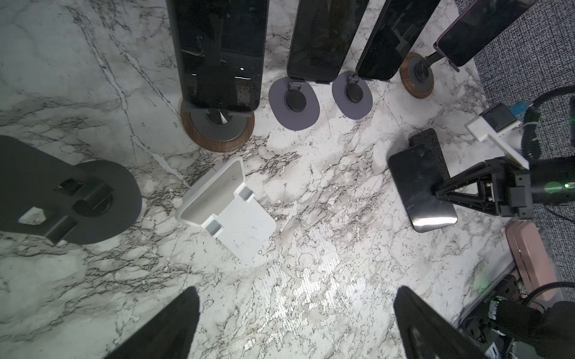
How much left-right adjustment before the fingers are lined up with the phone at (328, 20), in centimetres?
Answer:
3.7 right
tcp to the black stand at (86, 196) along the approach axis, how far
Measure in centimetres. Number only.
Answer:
9.5
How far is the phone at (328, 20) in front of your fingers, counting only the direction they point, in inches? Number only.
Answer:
7.8
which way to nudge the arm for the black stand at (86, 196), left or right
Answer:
left
